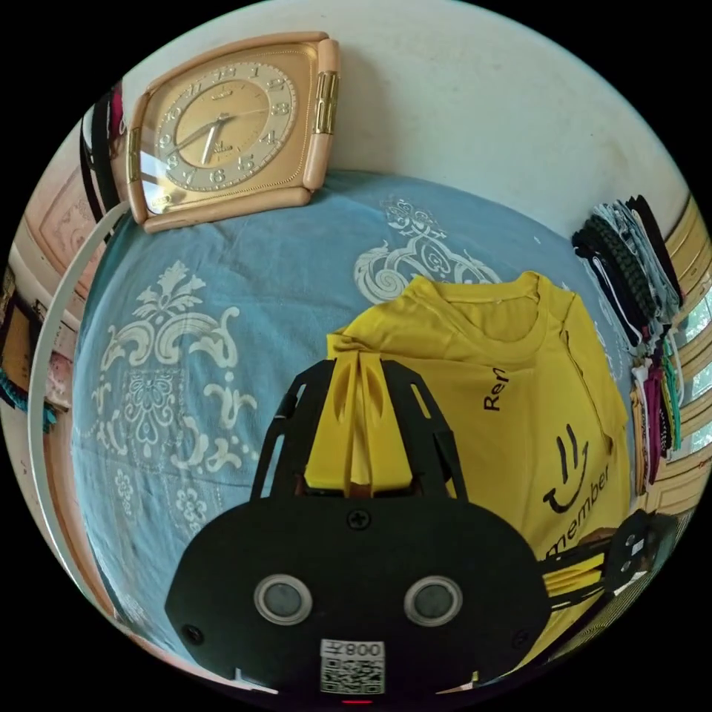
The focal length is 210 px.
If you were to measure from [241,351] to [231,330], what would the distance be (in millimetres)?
32

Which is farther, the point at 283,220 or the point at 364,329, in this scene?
the point at 283,220

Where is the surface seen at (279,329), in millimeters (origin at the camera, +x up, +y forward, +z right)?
(35, 220, -86)

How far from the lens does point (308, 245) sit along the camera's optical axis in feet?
0.876

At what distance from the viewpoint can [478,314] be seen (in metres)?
0.251

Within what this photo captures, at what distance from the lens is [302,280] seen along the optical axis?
0.245 m

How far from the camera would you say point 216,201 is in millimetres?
257

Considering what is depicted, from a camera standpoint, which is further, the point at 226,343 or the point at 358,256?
the point at 358,256

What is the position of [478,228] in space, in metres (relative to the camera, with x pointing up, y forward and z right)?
(0.276, 0.340, 0.252)

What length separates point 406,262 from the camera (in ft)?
0.906

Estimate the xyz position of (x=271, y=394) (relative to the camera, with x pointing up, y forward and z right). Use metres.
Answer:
(-0.033, 0.195, -0.086)

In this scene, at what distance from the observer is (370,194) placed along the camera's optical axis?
33.0cm

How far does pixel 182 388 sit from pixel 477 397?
33.1 cm

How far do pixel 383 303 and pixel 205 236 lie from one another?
326mm

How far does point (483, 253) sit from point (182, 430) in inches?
20.57

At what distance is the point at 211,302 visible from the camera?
0.727ft

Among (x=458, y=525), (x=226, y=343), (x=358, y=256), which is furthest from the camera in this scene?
(x=358, y=256)

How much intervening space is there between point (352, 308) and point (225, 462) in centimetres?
21.6

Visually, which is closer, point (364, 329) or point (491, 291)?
point (364, 329)

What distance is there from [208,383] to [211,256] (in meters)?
0.200

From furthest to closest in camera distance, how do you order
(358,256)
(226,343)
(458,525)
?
1. (358,256)
2. (226,343)
3. (458,525)

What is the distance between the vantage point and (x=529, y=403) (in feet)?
0.706

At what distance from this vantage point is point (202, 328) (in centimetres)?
20.9
